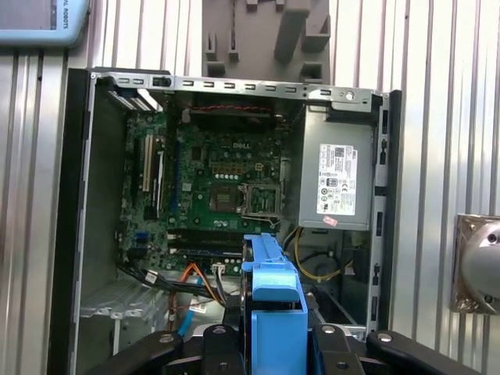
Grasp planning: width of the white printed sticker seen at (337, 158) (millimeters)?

42 millimeters

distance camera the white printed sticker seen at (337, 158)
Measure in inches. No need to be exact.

14 inches

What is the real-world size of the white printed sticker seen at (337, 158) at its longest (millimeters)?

77 millimeters

